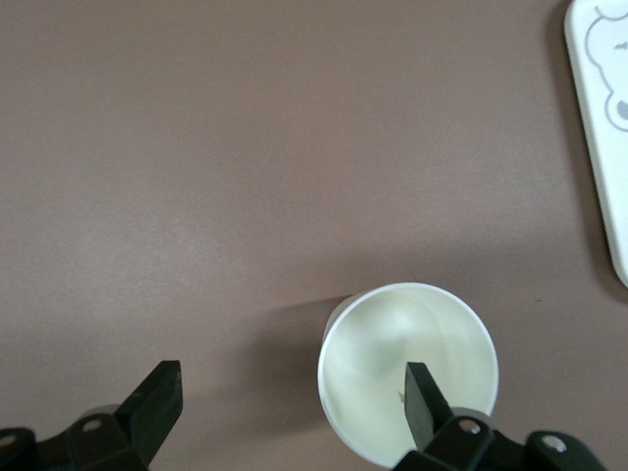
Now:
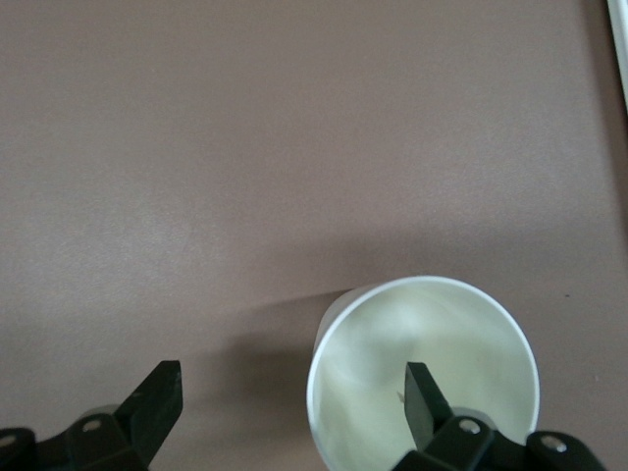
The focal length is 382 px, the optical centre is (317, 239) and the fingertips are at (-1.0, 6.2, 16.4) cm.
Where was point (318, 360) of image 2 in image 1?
[324, 355]
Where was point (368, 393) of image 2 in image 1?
[367, 383]
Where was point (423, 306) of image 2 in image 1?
[413, 309]
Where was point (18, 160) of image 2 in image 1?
[76, 186]
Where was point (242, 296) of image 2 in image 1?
[261, 300]
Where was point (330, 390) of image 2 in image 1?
[335, 378]
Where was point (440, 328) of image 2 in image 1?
[426, 329]
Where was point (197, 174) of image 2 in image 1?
[224, 197]
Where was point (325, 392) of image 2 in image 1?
[331, 379]
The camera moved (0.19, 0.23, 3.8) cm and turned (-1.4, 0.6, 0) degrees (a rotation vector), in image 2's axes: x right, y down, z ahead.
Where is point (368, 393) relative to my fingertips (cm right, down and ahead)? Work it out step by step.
Same point in image 1: (367, 383)
Lens distortion: small
Corrected for the turn = (367, 383) rotated by (1.4, -0.6, 0) degrees = (363, 372)
Parallax in y = 372 − 393 = -21 px
Pixels from centre = 372 − 239 = 133 px
Depth = (focal length × move down − pixels from centre × move ahead) / parallax = (382 × 0.23 − 133 × 3.8) / (-21) = (87.86 − 505.4) / (-21) = -417.54 / (-21) = 19.9 cm
Right of the camera = (x − centre x) × depth / focal length = (368 − 317) × 19.9 / 382 = 2.7 cm
Down from the camera = (y − centre y) × depth / focal length = (393 − 239) × 19.9 / 382 = 8.0 cm
Offset = (right, down, depth) − fingertips = (2.7, 8.0, 19.9) − (-1.0, 6.2, 16.4) = (3.7, 1.8, 3.5) cm
Would closing now pinch that exact spot? no
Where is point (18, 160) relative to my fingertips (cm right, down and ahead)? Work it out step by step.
Same point in image 1: (76, 186)
Lens distortion: small
Corrected for the turn = (76, 186) rotated by (1.4, -0.6, 0) degrees = (69, 176)
Parallax in x = 69 − 18 = 51 px
Pixels from centre = 69 − 317 = -248 px
Depth = (focal length × move right − pixels from centre × move ahead) / parallax = (382 × 0.19 − (-248) × 3.8) / 51 = (72.58 − (-942.4)) / 51 = 1014.98 / 51 = 19.9 cm
Right of the camera ≈ -15.8 cm
Down from the camera ≈ -4.2 cm
Offset = (right, down, depth) − fingertips = (-15.8, -4.2, 19.9) − (-1.0, 6.2, 16.4) = (-14.8, -10.4, 3.5) cm
Would closing now pinch that exact spot? no
